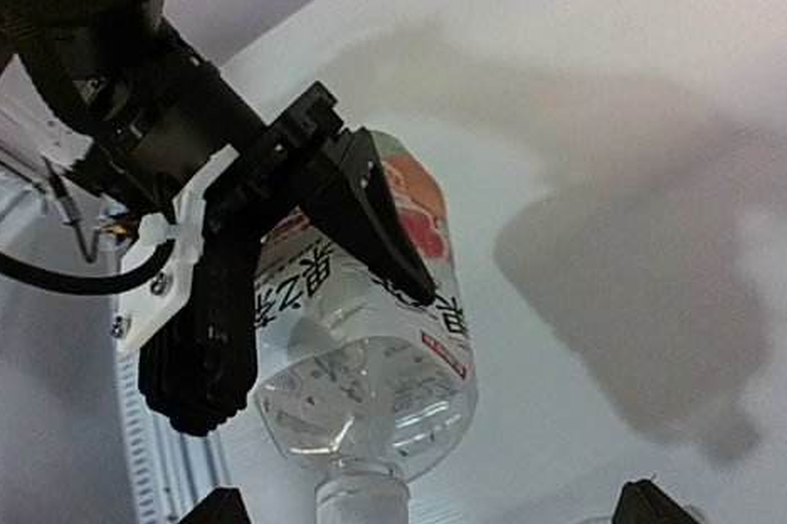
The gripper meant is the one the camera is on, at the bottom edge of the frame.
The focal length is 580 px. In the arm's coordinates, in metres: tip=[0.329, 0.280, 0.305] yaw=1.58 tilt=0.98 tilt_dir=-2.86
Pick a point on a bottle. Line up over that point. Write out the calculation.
Bottle: at (367, 392)
Spot straight below the gripper: (606, 502)
Error right in the picture ≈ -0.055 m
Error up in the picture ≈ 0.045 m
Picture right, in the arm's axes = (cos(yaw), sin(yaw)) = (cos(1.58), sin(1.58)) = (-0.009, 1.000)
Picture up, in the arm's axes = (-sin(yaw), cos(yaw)) = (-1.000, -0.009)
Move = error right · picture right + error up · picture up = -0.055 · (-0.009, 1.000) + 0.045 · (-1.000, -0.009) = (-0.045, -0.055) m
New position = tip + move = (0.329, 0.280) + (-0.045, -0.055) = (0.284, 0.225) m
Distance to move = √((-0.045)² + (-0.055)²) = 0.071 m
Already lined up (within 0.02 m)? 0.071 ≥ 0.02, so no
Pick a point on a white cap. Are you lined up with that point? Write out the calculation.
White cap: at (360, 504)
Spot straight below the gripper: (606, 502)
Error right in the picture ≈ -0.052 m
Error up in the picture ≈ 0.004 m
Picture right, in the arm's axes = (cos(yaw), sin(yaw)) = (cos(1.58), sin(1.58)) = (-0.009, 1.000)
Picture up, in the arm's axes = (-sin(yaw), cos(yaw)) = (-1.000, -0.009)
Move = error right · picture right + error up · picture up = -0.052 · (-0.009, 1.000) + 0.004 · (-1.000, -0.009) = (-0.004, -0.052) m
New position = tip + move = (0.329, 0.280) + (-0.004, -0.052) = (0.325, 0.228) m
Distance to move = √((-0.004)² + (-0.052)²) = 0.052 m
Lined up (within 0.02 m)? 0.052 ≥ 0.02, so no
